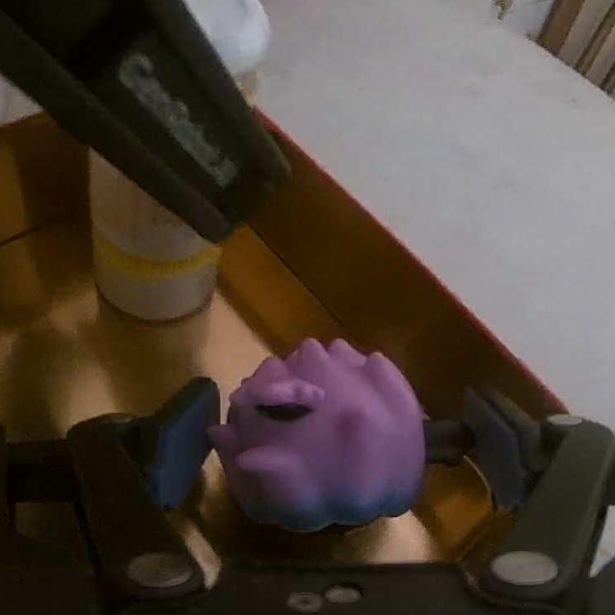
Which direction, left or right from the camera's perspective, does the purple bumpy toy travel if someone pushes it directly away from the bottle at [156, 270]?
1) left
2) right
=> 2)
In standard image coordinates, where y grows downward, which of the purple bumpy toy or the bottle at [156, 270] has the smaller y value?
1) the purple bumpy toy
2) the bottle
=> 2)
To swap the purple bumpy toy and the bottle at [156, 270], which way should someone at the camera slide the bottle at [156, 270], left or right?
1) left
2) right
=> 2)
If the image were displayed upside down on a monitor, which of the purple bumpy toy or the bottle at [156, 270] would a viewer see further up the screen?
1) the purple bumpy toy
2) the bottle
=> 1)
